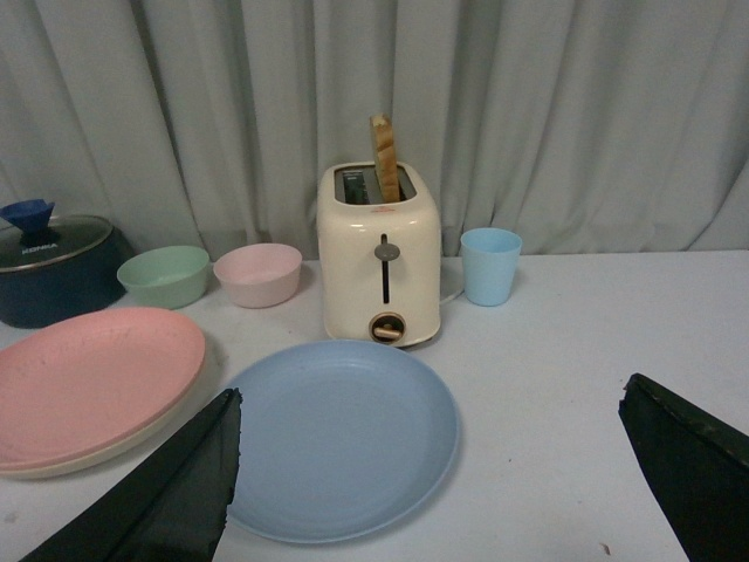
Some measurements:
the depth at the blue plate at pixel (338, 432)? (in millimetres) A rough figure will do. Don't use digits.
four hundred twenty-four millimetres
so is the blue plate at pixel (338, 432) left of the tool tip or what
Write 1 for yes and 0 for no.
1
Say whether I should move up or down, in my camera's view, to point at the blue plate at pixel (338, 432).
down
